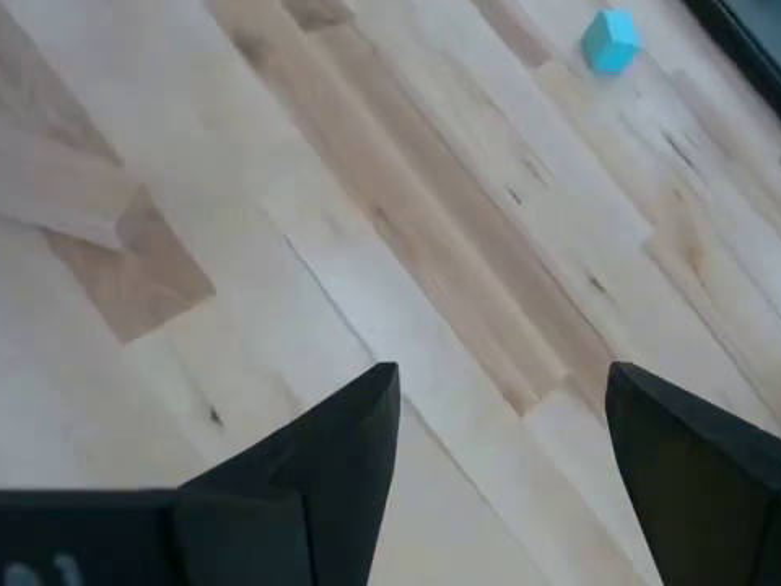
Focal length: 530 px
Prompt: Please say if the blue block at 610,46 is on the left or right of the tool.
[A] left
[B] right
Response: B

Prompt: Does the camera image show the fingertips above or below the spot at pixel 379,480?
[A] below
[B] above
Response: B

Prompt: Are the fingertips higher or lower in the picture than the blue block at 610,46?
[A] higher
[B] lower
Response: B

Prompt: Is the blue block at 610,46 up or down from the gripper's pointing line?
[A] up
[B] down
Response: A

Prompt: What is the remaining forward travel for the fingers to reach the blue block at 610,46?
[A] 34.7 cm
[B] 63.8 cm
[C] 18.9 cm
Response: A

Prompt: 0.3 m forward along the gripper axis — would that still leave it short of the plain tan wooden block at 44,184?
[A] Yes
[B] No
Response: B

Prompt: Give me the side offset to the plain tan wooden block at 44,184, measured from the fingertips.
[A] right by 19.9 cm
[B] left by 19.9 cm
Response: B

